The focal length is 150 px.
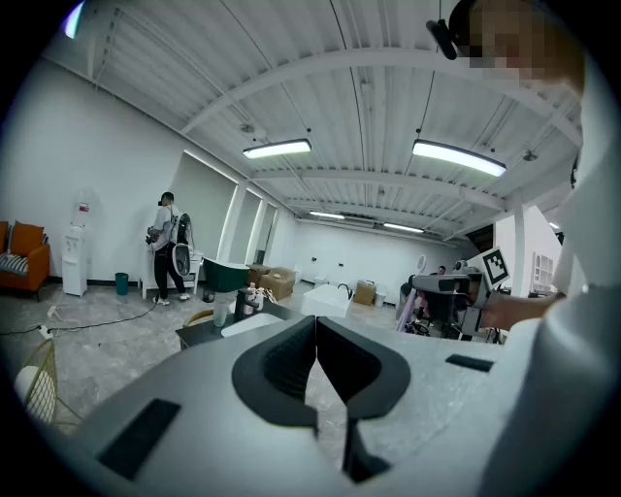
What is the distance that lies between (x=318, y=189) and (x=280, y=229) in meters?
2.089

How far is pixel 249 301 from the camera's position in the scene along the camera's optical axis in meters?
0.829

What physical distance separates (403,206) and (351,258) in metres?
2.421

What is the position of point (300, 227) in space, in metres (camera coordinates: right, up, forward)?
(-0.488, 0.722, 5.596)

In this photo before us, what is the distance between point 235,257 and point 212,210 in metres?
1.412

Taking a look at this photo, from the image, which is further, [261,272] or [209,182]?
[261,272]

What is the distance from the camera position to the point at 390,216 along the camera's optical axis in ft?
12.129

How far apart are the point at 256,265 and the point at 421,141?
162.57 inches

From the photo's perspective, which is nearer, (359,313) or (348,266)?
(359,313)

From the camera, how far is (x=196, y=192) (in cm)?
235.3

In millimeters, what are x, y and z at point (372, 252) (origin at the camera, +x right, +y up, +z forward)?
(2027, -226, 4813)

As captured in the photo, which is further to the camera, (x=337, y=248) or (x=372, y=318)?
(x=337, y=248)

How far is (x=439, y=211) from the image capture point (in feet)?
9.381

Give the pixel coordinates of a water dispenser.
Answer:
[76,260]

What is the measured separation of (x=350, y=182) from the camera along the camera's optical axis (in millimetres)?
2929

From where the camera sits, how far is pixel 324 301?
2149 millimetres

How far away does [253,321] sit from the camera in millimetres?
840

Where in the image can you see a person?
[167, 247]

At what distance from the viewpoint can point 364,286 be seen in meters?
4.468
